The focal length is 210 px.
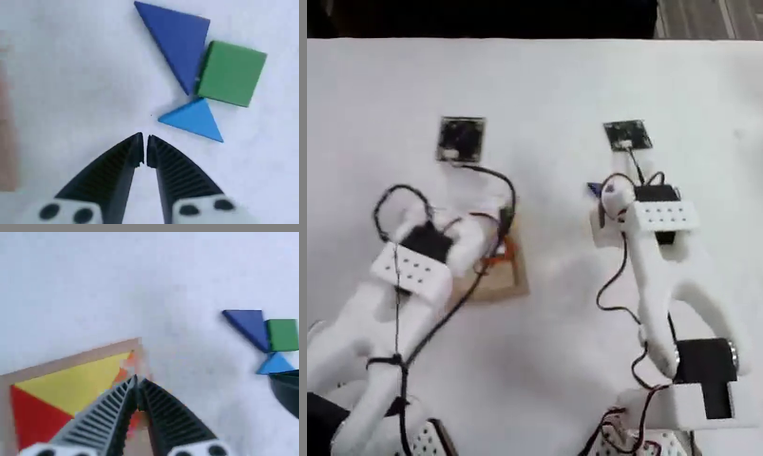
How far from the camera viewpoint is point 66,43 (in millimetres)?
140

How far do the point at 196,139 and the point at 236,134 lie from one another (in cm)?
2.9

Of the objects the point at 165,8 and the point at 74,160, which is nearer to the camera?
the point at 165,8

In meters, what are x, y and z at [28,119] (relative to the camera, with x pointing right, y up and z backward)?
(-0.089, -0.005, -0.151)

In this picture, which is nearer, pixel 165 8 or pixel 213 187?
pixel 213 187

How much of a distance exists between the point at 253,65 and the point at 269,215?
0.120m

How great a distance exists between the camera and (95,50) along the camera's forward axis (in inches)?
5.53

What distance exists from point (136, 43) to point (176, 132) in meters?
0.068

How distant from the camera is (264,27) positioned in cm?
13.7

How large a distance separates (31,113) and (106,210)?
107 millimetres

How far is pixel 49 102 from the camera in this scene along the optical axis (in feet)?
0.486

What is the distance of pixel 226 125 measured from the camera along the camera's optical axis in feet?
0.497

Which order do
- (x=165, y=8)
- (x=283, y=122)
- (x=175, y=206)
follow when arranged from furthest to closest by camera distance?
(x=283, y=122) → (x=165, y=8) → (x=175, y=206)

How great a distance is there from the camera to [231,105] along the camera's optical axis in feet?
0.487

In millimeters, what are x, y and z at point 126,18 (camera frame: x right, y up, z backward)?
(-18, 60, -136)

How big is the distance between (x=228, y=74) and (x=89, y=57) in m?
0.092

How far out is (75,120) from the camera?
151 millimetres

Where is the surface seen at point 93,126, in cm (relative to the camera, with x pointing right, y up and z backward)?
(-4.4, -1.0, -15.2)

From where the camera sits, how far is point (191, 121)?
14.3cm

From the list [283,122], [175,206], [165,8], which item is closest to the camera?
[175,206]

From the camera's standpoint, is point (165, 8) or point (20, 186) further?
point (20, 186)

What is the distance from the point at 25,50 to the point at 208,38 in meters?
0.122

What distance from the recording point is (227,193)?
163 millimetres
